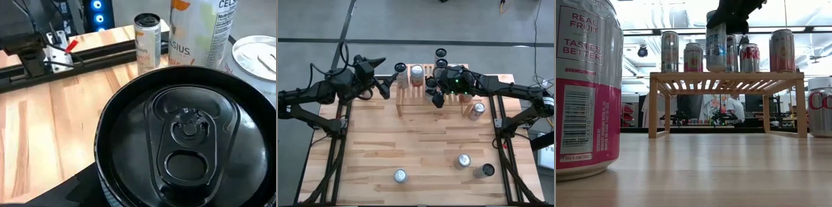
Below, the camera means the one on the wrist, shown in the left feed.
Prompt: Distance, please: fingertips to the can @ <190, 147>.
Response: about 3.6 cm

